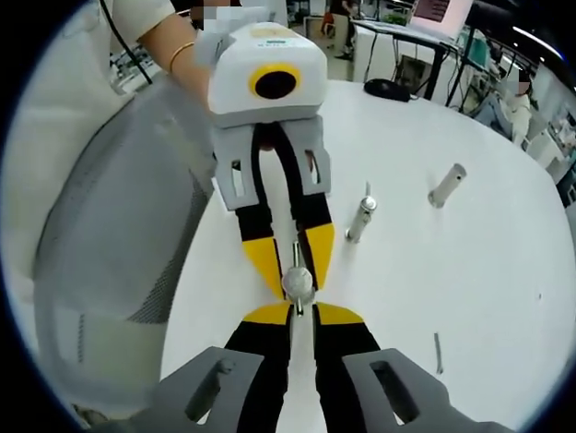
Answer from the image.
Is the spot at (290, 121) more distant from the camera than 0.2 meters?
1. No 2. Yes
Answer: 1
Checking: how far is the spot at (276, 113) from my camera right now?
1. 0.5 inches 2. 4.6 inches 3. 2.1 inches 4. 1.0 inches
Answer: 2
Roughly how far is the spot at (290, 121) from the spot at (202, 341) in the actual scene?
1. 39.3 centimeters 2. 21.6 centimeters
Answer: 2
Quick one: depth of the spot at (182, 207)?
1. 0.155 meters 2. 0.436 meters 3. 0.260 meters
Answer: 3
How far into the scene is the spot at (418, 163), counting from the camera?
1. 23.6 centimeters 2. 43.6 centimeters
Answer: 1
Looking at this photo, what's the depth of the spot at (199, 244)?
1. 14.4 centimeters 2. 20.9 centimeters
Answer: 2
